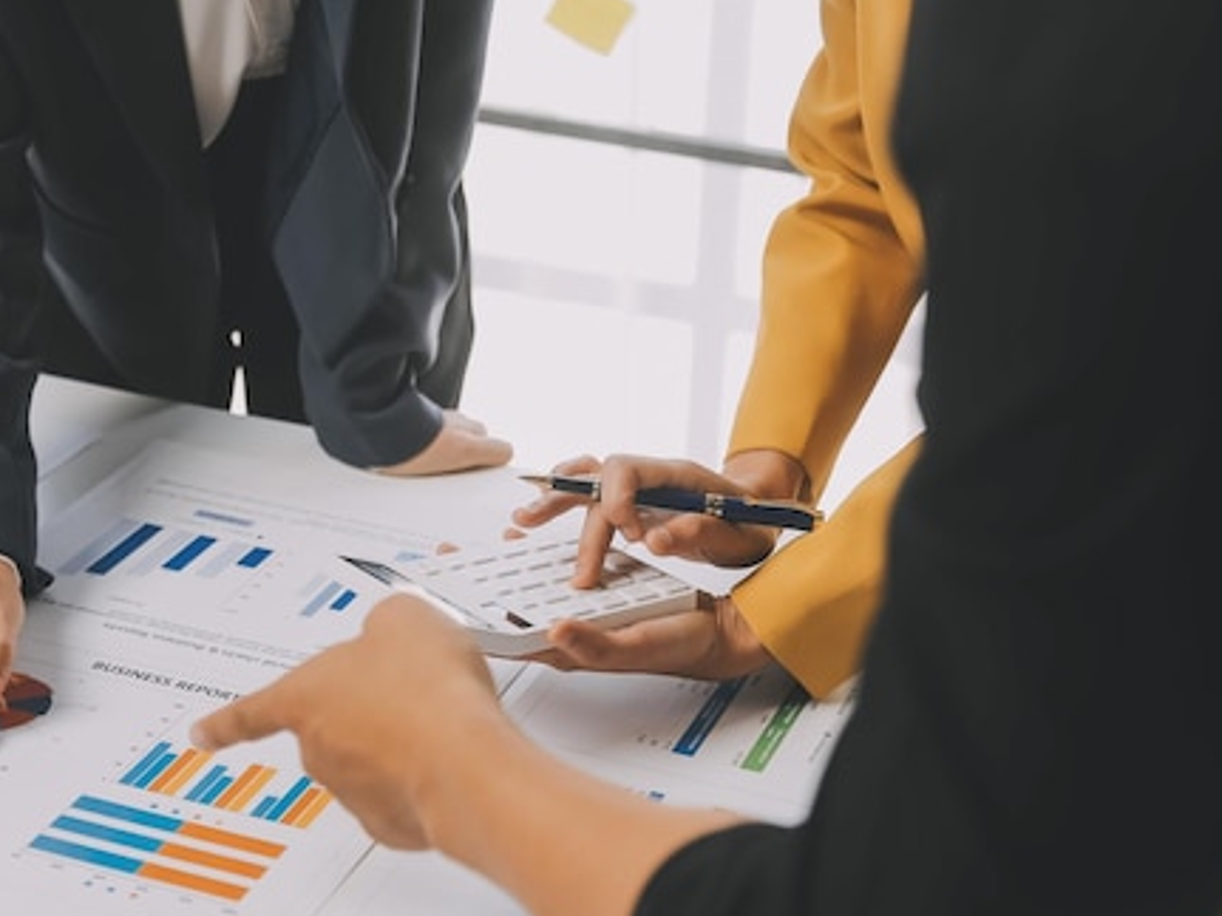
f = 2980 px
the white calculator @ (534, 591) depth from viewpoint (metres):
1.4
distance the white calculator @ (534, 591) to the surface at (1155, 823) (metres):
0.5
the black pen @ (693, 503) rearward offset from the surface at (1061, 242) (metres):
0.6
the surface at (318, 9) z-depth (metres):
1.5
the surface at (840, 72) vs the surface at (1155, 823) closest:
surface at (1155, 823)
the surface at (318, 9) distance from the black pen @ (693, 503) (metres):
0.3
